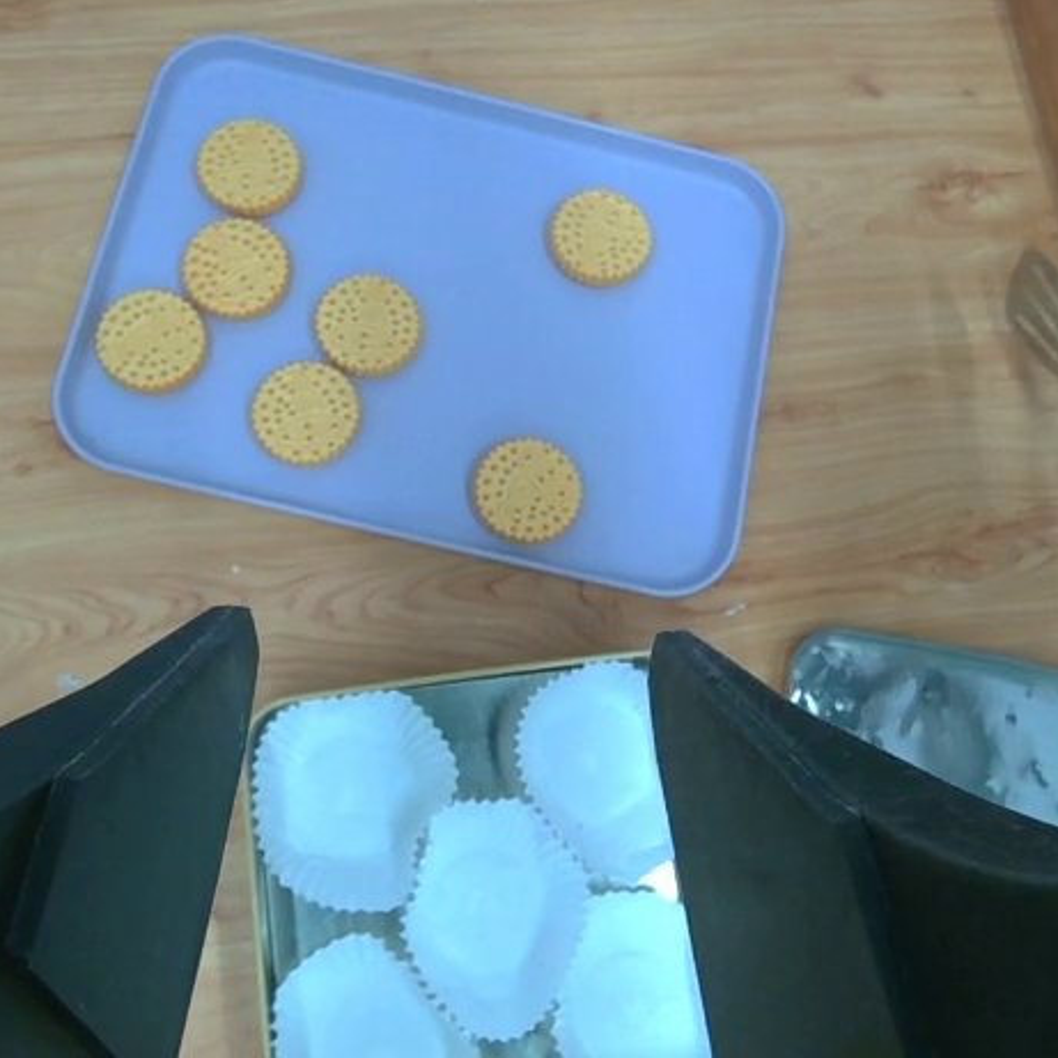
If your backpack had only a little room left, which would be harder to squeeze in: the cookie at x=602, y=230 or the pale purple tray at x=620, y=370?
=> The pale purple tray
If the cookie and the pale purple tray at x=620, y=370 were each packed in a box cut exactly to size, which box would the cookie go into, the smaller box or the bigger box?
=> The smaller box
